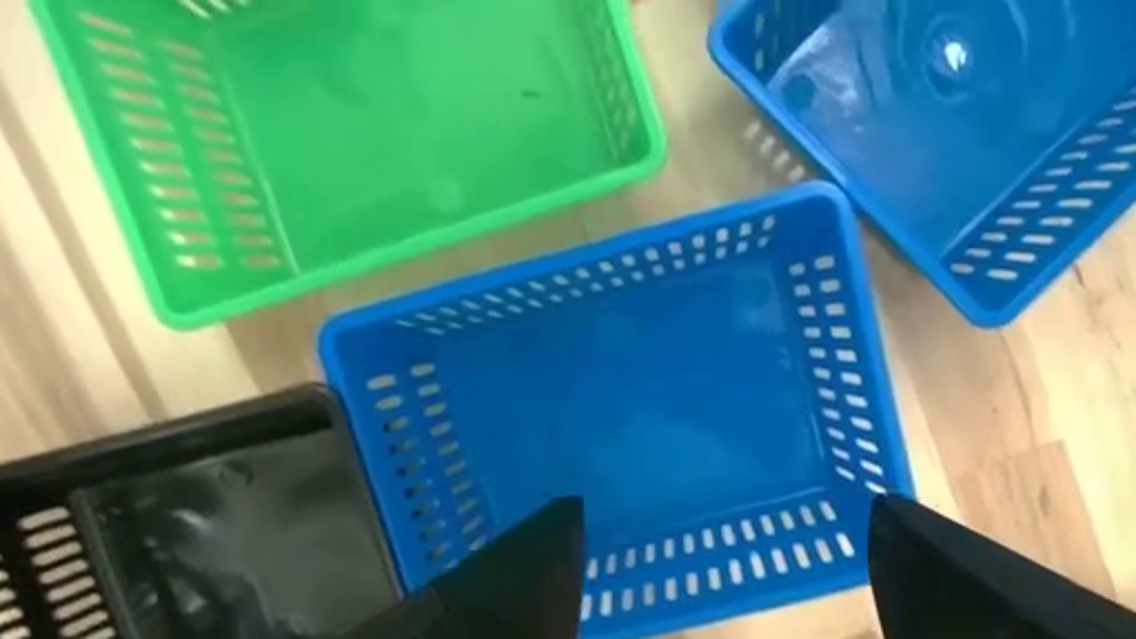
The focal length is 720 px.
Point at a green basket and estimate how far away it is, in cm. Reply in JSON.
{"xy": [327, 134], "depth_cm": 25.2}
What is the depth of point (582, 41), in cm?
24.4
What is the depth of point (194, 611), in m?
0.28
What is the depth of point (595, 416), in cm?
26.2
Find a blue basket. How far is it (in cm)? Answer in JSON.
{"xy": [642, 373], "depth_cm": 25.9}
